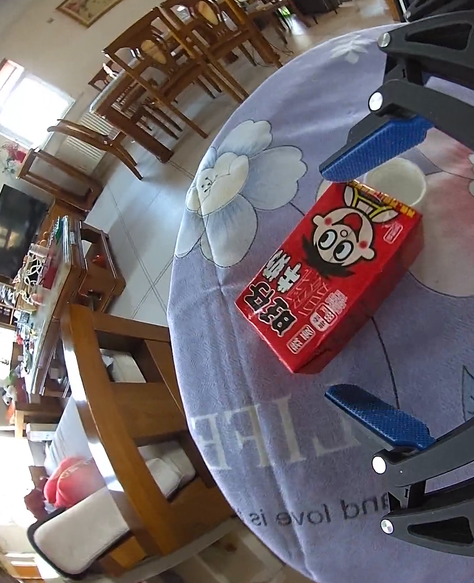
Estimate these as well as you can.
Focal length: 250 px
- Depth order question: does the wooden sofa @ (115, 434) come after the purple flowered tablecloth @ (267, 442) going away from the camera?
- yes
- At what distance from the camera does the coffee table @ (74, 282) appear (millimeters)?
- Roughly 1324 mm.
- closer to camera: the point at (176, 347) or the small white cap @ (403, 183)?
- The small white cap @ (403, 183) is the nearer one.
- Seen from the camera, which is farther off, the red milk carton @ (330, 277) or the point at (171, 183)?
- The point at (171, 183), I'd say.
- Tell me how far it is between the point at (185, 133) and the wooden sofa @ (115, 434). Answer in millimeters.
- Looks like 2065 mm.
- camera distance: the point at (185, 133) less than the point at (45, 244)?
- no
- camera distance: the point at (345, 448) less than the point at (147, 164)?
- yes
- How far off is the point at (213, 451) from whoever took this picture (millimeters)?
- About 135 mm from the camera.
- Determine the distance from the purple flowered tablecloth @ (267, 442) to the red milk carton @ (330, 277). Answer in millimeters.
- Looks like 93 mm.
